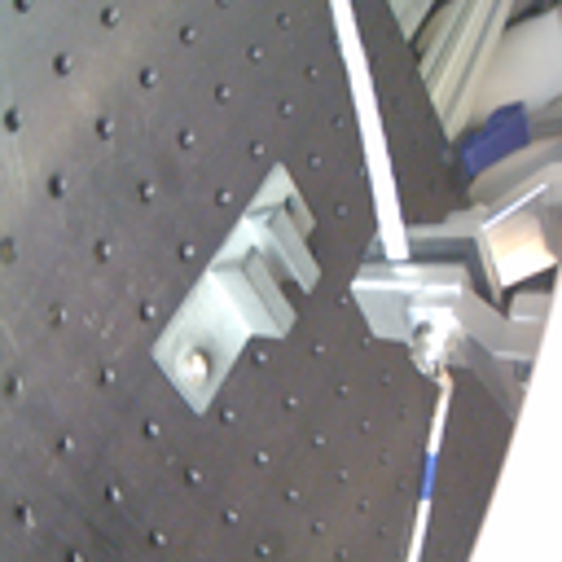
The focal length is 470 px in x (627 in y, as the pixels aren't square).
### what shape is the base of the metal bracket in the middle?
it's a flat, long rectangular plate, set at a slant in the view.

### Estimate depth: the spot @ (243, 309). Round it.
approx. 0.19 m

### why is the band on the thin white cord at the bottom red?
the band on that cord is actually blue, not red.

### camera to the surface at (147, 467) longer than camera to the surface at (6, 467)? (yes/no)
yes

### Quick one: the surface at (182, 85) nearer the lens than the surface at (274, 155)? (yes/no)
yes

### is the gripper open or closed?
can't tell from this view

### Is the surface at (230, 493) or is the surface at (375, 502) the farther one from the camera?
the surface at (375, 502)

